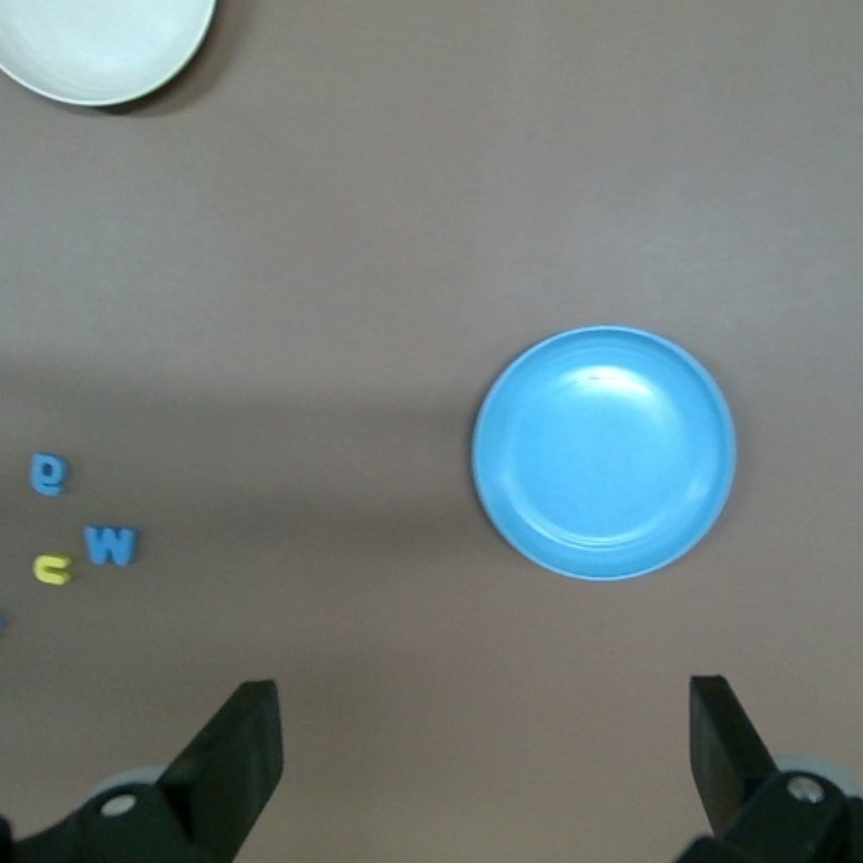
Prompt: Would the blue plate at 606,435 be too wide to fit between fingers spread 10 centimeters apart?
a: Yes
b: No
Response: a

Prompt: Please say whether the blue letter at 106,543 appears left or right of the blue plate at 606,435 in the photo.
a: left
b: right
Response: a

